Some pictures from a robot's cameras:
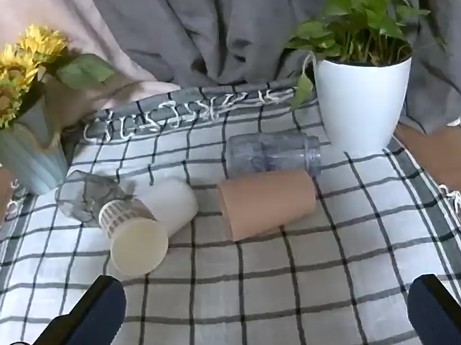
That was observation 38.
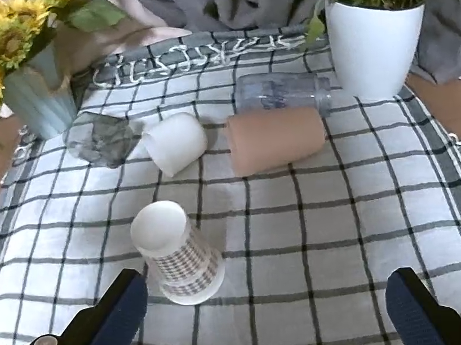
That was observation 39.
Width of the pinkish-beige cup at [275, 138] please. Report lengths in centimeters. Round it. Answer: Probably around 7 centimetres.
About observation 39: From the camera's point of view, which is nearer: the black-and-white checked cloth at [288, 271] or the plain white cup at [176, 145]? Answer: The black-and-white checked cloth is closest.
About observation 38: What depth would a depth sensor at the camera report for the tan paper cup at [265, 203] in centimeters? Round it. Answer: The depth is 39 centimetres.
